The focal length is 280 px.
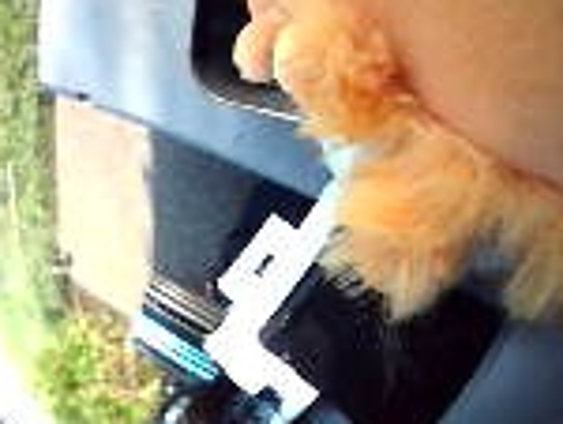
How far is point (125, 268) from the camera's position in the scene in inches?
58.10

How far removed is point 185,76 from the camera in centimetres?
39.3

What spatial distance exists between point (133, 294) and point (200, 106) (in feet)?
5.104

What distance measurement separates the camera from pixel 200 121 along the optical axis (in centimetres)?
42.6

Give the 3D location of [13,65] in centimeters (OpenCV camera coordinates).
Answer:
(-137.8, -81.7, 95.8)

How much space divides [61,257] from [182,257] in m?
1.072

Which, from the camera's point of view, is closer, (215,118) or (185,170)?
(215,118)

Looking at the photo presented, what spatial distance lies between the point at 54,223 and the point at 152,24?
171.9 centimetres

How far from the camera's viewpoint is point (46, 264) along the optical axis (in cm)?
168.3

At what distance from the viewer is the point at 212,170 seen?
1.084m

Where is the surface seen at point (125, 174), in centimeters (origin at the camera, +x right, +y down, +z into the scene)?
(-69.7, -17.1, 116.7)

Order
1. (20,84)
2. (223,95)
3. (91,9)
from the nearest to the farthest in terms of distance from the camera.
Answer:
1. (223,95)
2. (91,9)
3. (20,84)

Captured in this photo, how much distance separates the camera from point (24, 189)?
4.469 ft

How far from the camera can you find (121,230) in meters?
1.342

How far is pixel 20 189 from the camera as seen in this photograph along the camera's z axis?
1.370 meters

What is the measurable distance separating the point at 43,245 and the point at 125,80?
6.276 ft

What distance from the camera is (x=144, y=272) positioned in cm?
145.0

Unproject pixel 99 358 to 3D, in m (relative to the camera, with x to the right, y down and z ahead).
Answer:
(-1.194, 1.093, 1.632)

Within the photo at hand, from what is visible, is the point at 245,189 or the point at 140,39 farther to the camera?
the point at 245,189

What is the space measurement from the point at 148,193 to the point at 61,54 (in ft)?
2.815

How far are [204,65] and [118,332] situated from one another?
7.196ft

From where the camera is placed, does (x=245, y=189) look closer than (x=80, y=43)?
No

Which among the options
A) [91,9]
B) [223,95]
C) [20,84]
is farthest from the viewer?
[20,84]
